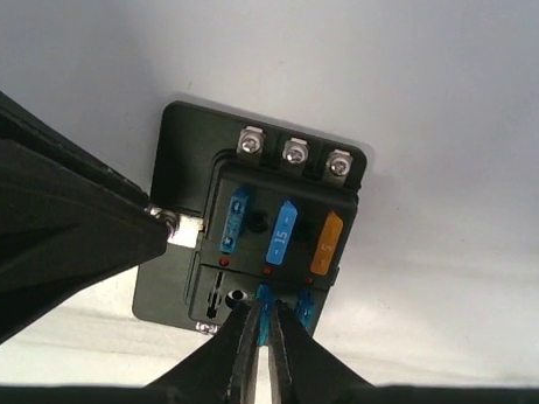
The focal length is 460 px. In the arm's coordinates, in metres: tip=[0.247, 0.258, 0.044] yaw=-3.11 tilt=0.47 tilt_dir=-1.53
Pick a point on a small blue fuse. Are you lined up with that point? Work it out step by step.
Small blue fuse: at (287, 214)
Spot straight below the gripper: (255, 300)
Offset right in the image ~ 0.010 m
Offset up in the image ~ 0.032 m
Image right, in the arm's axes = (cos(yaw), sin(yaw)) = (cos(-3.11), sin(-3.11)) = (-1.000, -0.032)
Image up, in the arm's axes = (-sin(yaw), cos(yaw)) = (0.032, -1.000)
Move = offset right * image right + offset up * image up = 0.010 * (-1.000, -0.032) + 0.032 * (0.032, -1.000) = (-0.009, -0.032) m
New position = tip + move = (0.247, 0.258) + (-0.009, -0.032) = (0.238, 0.226) m
Distance to move = sqrt((-0.009)**2 + (-0.032)**2) = 0.033 m
Lined up (within 0.02 m)? 0.033 >= 0.02, so no
